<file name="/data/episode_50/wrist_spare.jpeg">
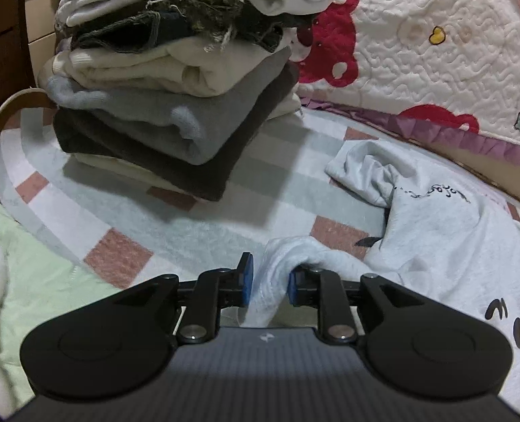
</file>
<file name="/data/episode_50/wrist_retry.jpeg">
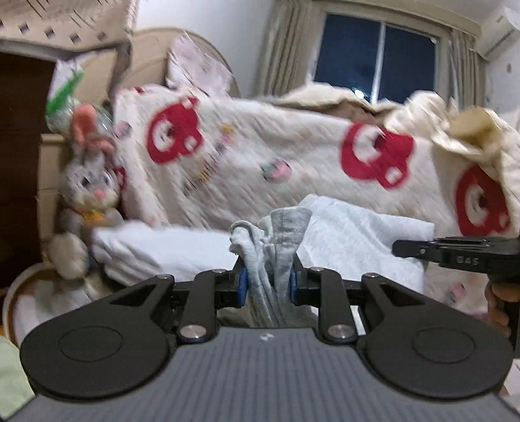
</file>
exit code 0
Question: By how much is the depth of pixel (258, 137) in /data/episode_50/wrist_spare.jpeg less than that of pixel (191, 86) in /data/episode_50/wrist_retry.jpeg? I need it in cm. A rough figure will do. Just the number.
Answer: 78

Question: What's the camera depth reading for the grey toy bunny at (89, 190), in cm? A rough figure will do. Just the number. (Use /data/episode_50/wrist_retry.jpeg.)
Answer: 58

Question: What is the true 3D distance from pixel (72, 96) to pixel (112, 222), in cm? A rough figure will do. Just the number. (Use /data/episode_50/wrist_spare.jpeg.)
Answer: 16

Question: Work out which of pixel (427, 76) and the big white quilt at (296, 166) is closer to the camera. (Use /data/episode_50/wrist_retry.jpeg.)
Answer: big white quilt at (296, 166)

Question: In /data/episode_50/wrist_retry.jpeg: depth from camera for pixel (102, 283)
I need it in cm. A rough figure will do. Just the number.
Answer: 34

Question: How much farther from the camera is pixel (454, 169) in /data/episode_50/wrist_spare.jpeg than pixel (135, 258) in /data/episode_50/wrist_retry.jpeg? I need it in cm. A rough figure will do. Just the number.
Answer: 10

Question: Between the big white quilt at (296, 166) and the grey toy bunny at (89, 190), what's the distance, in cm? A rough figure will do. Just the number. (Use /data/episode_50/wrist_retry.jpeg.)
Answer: 57

